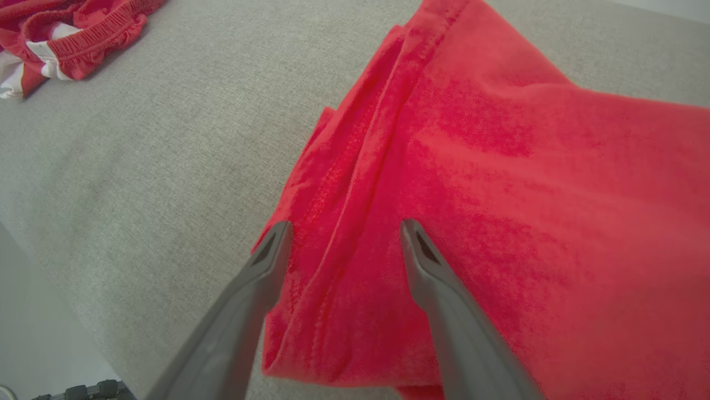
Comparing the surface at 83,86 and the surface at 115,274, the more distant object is the surface at 83,86.
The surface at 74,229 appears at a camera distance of 18 centimetres.
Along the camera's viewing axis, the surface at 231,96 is 19 centimetres out.
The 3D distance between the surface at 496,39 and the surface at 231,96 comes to 17 centimetres.
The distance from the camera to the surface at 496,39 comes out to 13 centimetres.
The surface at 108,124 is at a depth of 21 centimetres.
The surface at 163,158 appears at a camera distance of 18 centimetres.
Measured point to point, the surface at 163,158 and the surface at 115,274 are 8 centimetres apart.
